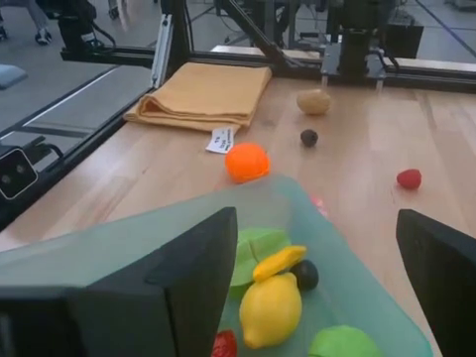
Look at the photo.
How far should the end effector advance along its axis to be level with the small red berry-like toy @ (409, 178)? 255 millimetres
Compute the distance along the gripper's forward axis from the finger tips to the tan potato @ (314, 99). 423 millimetres
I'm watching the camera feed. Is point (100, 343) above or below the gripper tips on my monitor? below
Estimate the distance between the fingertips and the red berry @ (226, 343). 139 millimetres
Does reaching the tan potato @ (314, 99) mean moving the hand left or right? right
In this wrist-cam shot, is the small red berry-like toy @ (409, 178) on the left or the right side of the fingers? right
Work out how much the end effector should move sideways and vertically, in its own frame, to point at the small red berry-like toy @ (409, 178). right 136 millimetres; down 79 millimetres
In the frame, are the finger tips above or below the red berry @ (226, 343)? above
